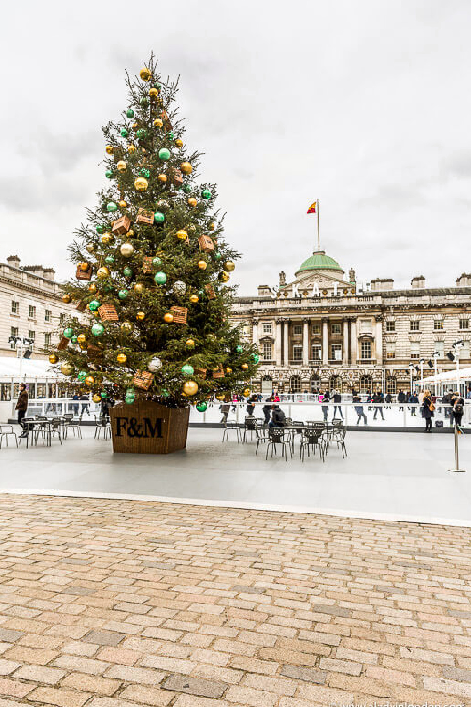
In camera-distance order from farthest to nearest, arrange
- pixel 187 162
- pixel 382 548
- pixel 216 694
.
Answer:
pixel 187 162
pixel 382 548
pixel 216 694

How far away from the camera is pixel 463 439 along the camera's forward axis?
1651cm

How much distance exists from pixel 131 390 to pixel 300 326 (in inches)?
2695

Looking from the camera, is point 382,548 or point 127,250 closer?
point 382,548

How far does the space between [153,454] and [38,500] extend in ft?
15.5

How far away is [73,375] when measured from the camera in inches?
471

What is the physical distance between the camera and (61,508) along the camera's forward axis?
722 cm

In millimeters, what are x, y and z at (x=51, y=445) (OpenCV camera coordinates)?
(-5312, 2642, 14448)

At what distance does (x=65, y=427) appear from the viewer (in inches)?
677

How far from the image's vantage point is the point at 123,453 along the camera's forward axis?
1254 cm

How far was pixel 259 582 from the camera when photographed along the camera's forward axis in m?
4.55

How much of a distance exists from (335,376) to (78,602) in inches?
2842

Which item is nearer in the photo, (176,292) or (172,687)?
(172,687)

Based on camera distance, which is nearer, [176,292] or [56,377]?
[176,292]

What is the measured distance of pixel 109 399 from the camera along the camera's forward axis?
45.5 ft

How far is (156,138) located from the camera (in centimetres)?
1299

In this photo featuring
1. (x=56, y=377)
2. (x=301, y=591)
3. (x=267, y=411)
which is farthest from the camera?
(x=56, y=377)

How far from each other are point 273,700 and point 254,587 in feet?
5.37

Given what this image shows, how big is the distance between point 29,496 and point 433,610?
6.36 meters

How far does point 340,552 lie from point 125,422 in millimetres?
8244

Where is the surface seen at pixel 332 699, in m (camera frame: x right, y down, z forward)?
(0.55, 1.95, 2.82)

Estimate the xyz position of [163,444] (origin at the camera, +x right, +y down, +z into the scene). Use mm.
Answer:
(-1791, 2255, 12463)

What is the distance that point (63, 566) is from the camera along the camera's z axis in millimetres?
4859
